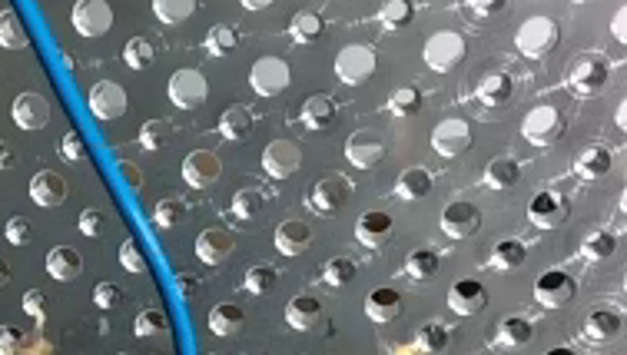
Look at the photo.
> The spot at pixel (549, 277) to the spot at pixel (456, 237), how far, in meters?
0.025 meters.
> what is distance of the spot at pixel (363, 61) to the camera
Use meters.
0.236 meters.
> Could you estimate how far the spot at pixel (64, 286) is from the camera, in meters?
0.254 meters.
> At what distance from the camera does the spot at pixel (549, 277) appear, in meters?
0.250 meters.
> What distance separates the spot at pixel (91, 243) from the camera, in meters?
0.250 meters.
> Estimate the distance that separates the spot at pixel (618, 94) and the spot at pixel (64, 286). Use meters.
0.141 meters.
> How far do you reckon the spot at pixel (91, 243) is from the spot at pixel (592, 164), in meters?
0.122 meters.
